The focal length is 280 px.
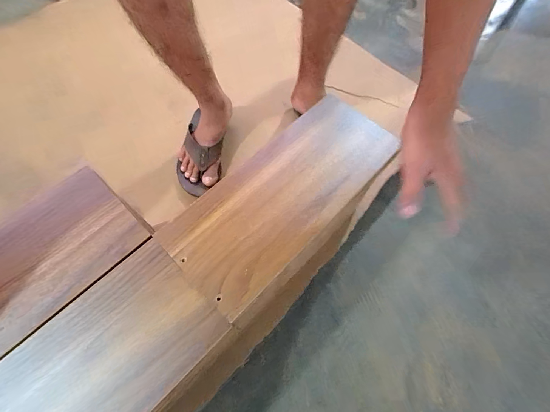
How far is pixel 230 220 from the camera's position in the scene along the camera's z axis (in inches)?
14.07

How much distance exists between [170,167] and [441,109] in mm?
854

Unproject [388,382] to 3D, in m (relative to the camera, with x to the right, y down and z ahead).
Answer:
(0.251, 0.393, 0.627)

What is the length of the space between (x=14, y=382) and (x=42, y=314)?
64 millimetres

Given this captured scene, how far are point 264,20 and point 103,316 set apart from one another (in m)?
1.214

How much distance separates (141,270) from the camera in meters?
0.336

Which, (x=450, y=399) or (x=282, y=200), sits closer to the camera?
(x=282, y=200)

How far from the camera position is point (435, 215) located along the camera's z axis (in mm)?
793

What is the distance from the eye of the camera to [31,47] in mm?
868

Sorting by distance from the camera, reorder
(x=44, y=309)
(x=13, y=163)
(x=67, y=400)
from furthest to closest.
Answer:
1. (x=13, y=163)
2. (x=44, y=309)
3. (x=67, y=400)

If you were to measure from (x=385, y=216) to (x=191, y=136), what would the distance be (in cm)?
56.0

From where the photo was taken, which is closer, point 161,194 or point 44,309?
point 44,309

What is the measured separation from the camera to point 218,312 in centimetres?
31.7

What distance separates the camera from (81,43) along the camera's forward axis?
93.1 centimetres

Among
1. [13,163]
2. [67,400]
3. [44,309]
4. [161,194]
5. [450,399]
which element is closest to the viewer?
[67,400]

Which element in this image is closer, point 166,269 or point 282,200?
point 166,269

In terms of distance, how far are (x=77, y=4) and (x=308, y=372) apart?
129.9 centimetres

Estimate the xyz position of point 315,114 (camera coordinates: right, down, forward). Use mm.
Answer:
(63, -141, 436)

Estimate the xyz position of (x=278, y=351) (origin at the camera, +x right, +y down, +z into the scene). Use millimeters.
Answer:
(8, 341, 661)

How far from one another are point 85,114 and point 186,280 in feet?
2.771

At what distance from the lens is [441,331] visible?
675mm

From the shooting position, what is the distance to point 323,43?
54.6 cm

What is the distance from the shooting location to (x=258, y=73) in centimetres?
121.8
